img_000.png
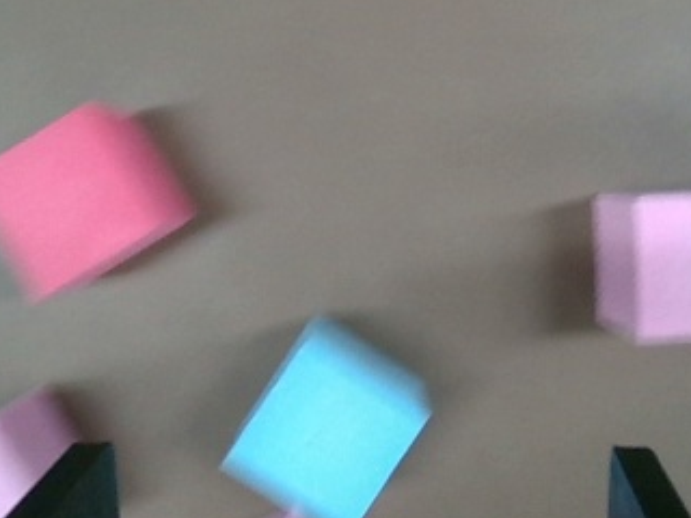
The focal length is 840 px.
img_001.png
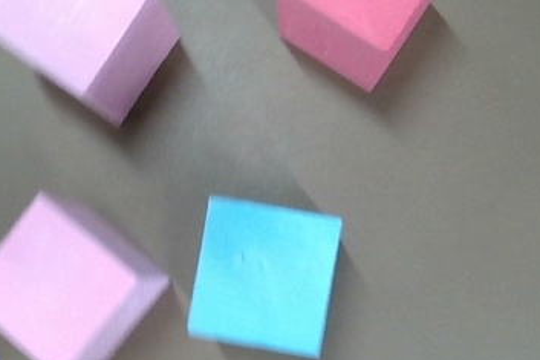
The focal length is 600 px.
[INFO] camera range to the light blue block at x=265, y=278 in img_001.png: 261 mm.
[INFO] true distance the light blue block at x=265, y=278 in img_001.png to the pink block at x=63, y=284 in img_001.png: 92 mm.
